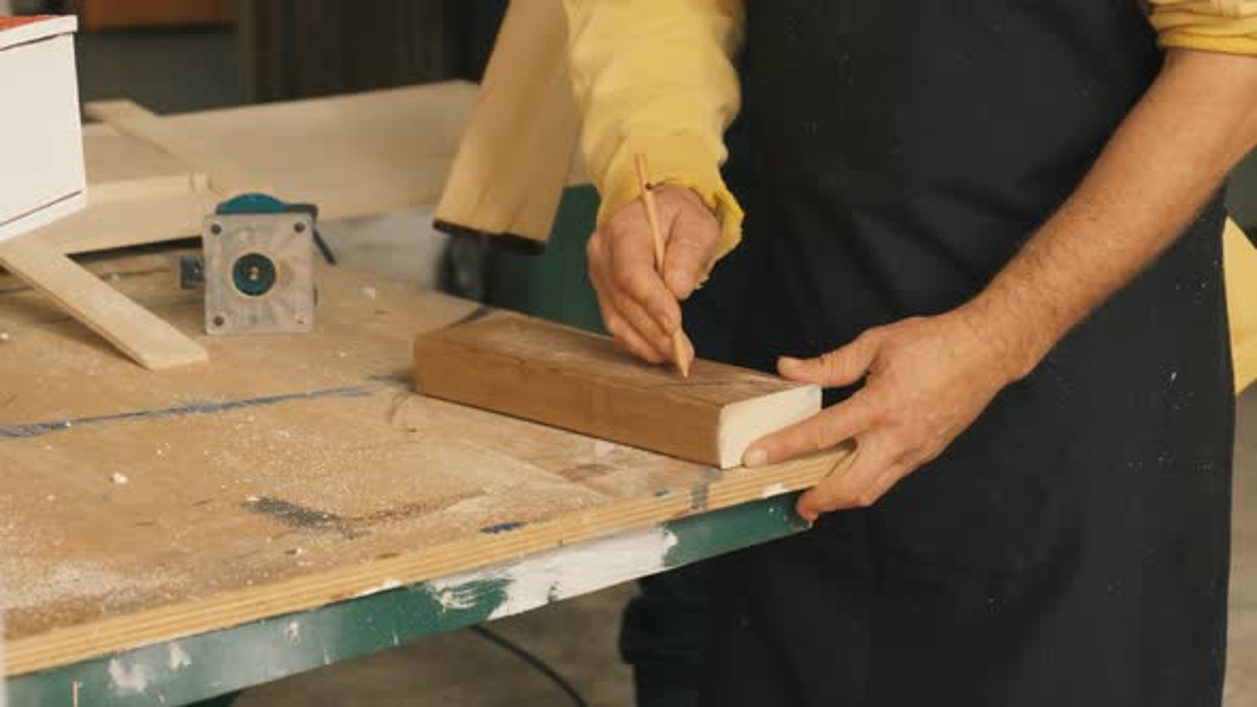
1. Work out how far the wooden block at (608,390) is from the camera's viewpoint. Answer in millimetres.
1783 millimetres.
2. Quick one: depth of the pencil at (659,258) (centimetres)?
187.5 centimetres.
